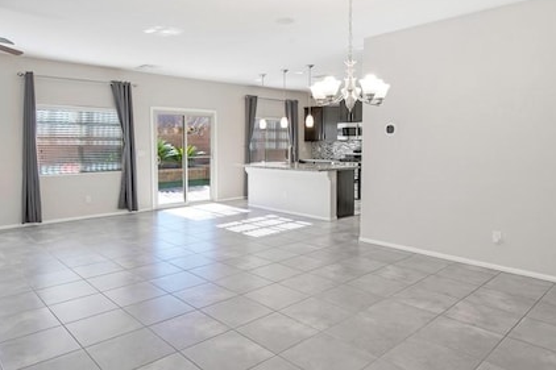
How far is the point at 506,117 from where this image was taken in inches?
166

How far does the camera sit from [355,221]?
6950 millimetres

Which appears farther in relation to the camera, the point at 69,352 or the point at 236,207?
the point at 236,207

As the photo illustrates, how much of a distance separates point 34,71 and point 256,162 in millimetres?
5164

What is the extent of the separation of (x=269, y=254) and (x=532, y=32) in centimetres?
362

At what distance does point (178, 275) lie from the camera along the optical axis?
4.09 metres

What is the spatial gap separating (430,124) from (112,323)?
3954 millimetres

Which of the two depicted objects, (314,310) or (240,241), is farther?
(240,241)

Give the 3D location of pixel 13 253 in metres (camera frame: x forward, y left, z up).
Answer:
(4.71, 3.31, -0.85)

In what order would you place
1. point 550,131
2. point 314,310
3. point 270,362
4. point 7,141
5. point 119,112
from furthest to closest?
point 119,112
point 7,141
point 550,131
point 314,310
point 270,362

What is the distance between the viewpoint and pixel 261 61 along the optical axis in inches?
255

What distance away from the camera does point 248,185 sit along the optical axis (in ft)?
29.2

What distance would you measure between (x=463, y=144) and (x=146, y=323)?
12.3ft

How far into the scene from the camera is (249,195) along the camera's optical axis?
337 inches

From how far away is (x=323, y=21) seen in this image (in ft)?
14.4

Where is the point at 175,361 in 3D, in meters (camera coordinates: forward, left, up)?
(2.53, 0.66, -1.12)

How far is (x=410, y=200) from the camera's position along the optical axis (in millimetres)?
5027

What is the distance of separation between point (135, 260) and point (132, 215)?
2.93 meters

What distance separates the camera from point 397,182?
5.11 m

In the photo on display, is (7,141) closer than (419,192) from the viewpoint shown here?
No

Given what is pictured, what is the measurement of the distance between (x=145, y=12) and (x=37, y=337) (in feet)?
10.5

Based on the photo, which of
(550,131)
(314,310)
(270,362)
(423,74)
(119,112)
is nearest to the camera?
(270,362)

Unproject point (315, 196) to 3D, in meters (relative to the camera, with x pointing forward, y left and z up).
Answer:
(7.23, -0.66, -0.20)
